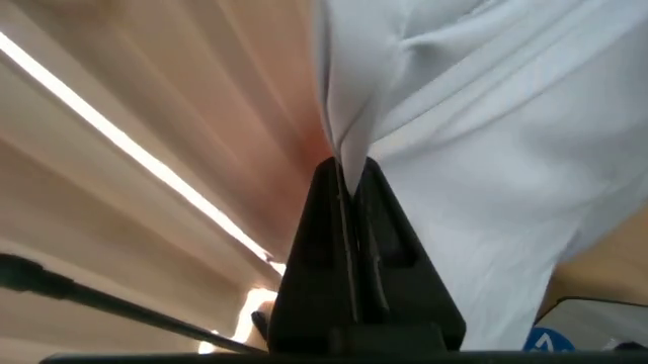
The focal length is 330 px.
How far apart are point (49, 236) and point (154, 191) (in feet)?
0.570

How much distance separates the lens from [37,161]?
20.35 inches

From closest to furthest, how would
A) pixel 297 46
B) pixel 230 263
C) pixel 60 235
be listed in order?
pixel 60 235, pixel 297 46, pixel 230 263

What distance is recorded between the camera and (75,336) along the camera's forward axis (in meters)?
0.684

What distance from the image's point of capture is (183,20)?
498mm

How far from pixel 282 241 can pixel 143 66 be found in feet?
1.932

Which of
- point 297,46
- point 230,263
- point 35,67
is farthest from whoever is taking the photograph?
point 230,263

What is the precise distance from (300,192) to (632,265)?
919 mm

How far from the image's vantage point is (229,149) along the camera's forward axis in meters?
0.729

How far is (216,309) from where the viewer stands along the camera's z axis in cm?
94.4

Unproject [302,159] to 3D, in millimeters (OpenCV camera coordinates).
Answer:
(-50, -54, 834)

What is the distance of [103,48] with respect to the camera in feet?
1.568

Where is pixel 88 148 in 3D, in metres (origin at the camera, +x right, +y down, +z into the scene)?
(-0.370, -0.051, 0.520)

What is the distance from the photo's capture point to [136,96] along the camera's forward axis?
0.518 metres

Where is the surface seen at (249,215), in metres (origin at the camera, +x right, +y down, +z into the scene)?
(-0.180, 0.088, 0.822)

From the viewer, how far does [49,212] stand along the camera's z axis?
54.4 cm

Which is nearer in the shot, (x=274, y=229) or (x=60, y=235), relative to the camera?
(x=60, y=235)

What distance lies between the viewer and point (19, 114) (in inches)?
17.75

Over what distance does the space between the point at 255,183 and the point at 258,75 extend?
0.279 meters

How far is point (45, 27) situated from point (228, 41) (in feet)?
0.852

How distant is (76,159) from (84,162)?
0.46 inches

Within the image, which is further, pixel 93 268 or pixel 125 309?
pixel 93 268

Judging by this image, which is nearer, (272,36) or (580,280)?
(272,36)
